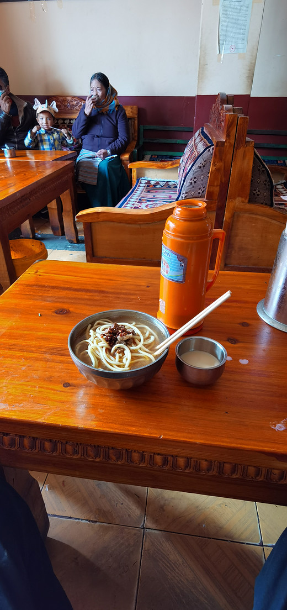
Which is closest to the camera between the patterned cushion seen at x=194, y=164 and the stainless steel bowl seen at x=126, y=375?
The stainless steel bowl.
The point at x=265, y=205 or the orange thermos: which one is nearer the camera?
The orange thermos.
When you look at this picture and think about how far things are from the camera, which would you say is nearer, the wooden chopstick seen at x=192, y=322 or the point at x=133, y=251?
The wooden chopstick seen at x=192, y=322.
